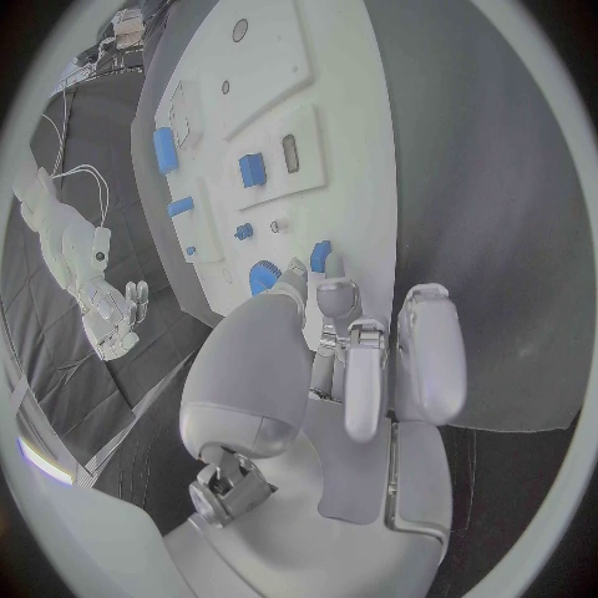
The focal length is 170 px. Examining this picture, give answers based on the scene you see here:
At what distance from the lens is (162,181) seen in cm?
28.3

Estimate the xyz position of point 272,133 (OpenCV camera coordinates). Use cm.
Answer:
(-2.6, -11.4, 11.7)

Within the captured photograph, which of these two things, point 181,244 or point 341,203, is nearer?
point 341,203

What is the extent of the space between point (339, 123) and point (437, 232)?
10.0cm

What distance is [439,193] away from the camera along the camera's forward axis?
90mm

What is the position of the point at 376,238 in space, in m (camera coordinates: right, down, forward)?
(0.060, -0.039, 0.124)

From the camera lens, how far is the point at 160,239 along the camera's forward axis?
454mm

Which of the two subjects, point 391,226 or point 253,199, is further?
point 253,199

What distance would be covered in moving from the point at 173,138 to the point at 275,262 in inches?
10.22

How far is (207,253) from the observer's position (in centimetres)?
25.0

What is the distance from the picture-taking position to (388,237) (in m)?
0.119

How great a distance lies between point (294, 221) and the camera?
0.154 meters

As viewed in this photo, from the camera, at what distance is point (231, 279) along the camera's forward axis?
0.258 metres

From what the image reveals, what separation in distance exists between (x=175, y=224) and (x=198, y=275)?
0.338 ft

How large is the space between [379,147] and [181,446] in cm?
102.7

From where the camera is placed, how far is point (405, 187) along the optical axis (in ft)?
0.333

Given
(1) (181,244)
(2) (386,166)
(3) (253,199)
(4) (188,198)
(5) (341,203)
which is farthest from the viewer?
(1) (181,244)

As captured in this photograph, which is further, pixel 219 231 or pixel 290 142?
pixel 219 231

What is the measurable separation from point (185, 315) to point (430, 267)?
1439mm

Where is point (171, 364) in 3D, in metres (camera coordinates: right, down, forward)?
(-0.976, 0.385, 0.996)

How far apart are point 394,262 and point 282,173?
112 mm

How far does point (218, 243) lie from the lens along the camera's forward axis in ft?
0.756

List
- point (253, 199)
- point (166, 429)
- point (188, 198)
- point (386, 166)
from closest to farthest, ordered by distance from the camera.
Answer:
point (386, 166)
point (253, 199)
point (188, 198)
point (166, 429)
